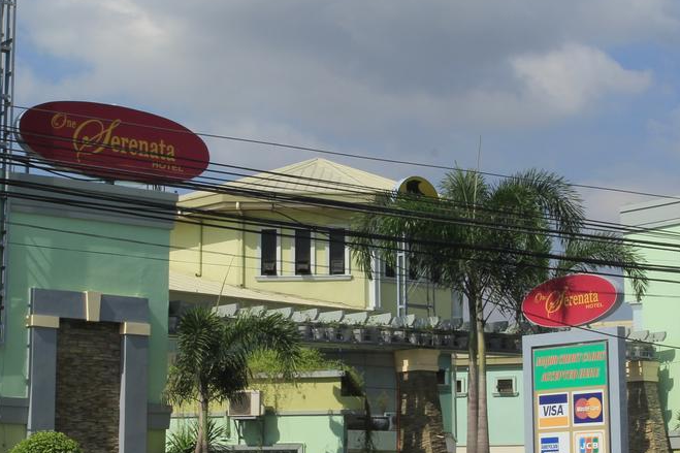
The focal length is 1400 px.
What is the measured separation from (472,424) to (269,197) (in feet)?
40.6

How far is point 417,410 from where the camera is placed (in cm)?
4020

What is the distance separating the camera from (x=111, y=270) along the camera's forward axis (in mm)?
32526

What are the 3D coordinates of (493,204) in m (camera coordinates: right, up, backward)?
(3.92, 0.55, -35.85)

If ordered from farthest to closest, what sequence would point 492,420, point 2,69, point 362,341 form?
1. point 492,420
2. point 362,341
3. point 2,69

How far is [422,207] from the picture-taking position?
35.8 meters

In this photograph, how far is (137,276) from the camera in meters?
32.9

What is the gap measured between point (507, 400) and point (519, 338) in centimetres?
602

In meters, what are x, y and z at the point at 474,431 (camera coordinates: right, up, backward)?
(3.43, -5.24, -35.77)

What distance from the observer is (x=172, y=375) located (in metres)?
32.4

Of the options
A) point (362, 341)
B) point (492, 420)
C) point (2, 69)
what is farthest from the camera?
point (492, 420)

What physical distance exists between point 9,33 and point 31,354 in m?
7.29

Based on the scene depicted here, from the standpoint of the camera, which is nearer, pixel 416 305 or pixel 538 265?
pixel 538 265

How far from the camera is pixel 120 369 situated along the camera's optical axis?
32.3 meters

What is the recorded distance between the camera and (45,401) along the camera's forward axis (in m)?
30.8

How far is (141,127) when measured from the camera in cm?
3267

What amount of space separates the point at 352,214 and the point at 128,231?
16.0 m

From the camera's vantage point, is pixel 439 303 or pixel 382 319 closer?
pixel 382 319

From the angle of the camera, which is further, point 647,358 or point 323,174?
point 323,174

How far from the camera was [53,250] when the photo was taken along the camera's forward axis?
3177cm

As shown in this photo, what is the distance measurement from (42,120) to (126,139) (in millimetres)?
2043

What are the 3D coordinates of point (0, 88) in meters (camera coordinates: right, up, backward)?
(-7.60, 3.09, -31.49)

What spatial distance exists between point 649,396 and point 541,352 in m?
10.0
